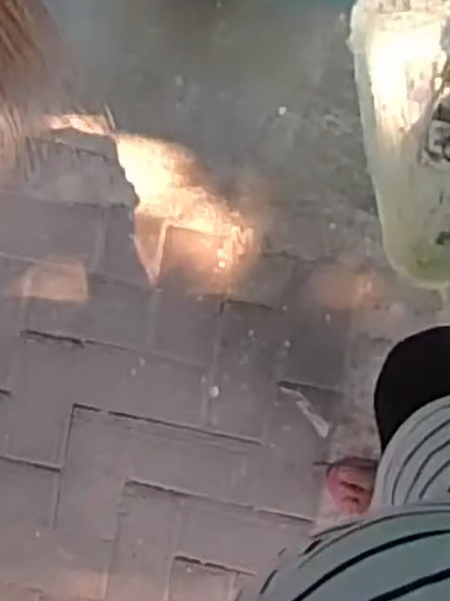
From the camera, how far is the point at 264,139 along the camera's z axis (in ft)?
4.219

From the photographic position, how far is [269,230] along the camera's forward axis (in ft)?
4.179

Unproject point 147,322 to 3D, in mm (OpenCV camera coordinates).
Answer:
(-126, 36, 1318)

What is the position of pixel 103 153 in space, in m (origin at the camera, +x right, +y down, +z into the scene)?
(-0.198, -0.239, 1.328)

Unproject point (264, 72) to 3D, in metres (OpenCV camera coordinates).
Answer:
(0.063, -0.360, 1.280)

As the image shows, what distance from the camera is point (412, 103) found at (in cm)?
57.7

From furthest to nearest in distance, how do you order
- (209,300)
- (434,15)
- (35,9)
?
(209,300), (35,9), (434,15)

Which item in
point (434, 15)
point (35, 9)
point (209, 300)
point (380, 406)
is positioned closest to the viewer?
point (434, 15)

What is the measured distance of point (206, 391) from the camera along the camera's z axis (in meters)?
1.318

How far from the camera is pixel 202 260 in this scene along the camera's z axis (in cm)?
129.1

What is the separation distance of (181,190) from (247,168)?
4.44 inches

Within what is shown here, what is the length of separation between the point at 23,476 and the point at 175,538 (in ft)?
0.927

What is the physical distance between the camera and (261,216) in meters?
1.277

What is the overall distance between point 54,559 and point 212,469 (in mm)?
329

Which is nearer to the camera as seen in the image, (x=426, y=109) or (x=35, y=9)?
(x=426, y=109)

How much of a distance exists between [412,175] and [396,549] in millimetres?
337

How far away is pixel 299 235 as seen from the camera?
126.2 centimetres

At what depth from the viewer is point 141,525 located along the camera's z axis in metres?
1.362

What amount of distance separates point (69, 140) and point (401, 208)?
0.869m

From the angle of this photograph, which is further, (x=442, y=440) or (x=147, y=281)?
(x=147, y=281)

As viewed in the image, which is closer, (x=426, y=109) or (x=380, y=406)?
(x=426, y=109)

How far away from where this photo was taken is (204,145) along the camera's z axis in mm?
1310

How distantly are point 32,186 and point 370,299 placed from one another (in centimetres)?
58.4
